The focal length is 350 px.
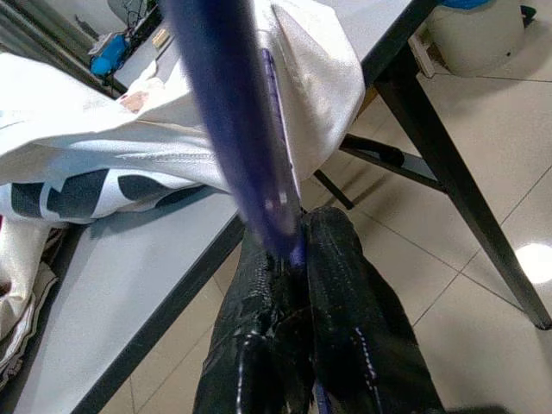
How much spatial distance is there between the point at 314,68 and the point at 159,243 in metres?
0.159

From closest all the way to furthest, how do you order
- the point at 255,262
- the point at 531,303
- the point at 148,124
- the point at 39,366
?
1. the point at 255,262
2. the point at 148,124
3. the point at 39,366
4. the point at 531,303

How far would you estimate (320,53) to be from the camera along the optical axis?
19.5 centimetres

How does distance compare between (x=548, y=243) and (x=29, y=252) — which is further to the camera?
(x=548, y=243)

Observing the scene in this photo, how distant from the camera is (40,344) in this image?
0.301 m

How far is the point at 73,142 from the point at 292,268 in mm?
197

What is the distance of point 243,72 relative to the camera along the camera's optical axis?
67mm

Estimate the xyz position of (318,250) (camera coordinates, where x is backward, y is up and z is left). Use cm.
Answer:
(-7.2, -1.0, -0.8)

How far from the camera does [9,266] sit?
12.72 inches

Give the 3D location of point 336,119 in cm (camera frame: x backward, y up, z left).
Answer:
(-20.4, 4.9, -3.5)

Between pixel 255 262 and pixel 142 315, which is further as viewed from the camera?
pixel 142 315

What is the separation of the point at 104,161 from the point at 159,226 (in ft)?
0.204

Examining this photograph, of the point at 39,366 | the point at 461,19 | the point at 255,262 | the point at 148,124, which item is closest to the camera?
the point at 255,262

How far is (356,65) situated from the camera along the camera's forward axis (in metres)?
0.198

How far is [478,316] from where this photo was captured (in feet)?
2.451

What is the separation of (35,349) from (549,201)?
95.3 cm

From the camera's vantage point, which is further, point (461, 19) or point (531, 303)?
point (461, 19)

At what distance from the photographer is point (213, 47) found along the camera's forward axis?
0.203 feet

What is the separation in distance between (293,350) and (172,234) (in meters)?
0.200

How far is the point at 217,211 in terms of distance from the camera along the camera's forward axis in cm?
22.1

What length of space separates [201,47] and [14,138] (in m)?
0.213

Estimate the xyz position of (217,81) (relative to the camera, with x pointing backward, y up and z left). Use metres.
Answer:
(-0.066, 0.023, 0.011)

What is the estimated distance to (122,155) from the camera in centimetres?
22.0
